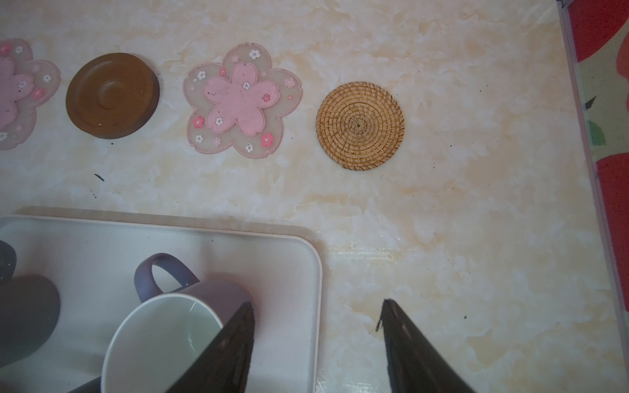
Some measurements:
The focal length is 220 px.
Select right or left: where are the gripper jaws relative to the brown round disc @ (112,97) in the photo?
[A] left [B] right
B
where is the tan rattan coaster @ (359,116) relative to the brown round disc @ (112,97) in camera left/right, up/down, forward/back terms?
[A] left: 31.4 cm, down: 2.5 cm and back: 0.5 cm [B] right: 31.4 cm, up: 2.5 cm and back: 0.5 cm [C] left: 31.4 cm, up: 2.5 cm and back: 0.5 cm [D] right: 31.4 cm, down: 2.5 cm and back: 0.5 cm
D
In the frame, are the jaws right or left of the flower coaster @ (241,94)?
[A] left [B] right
B
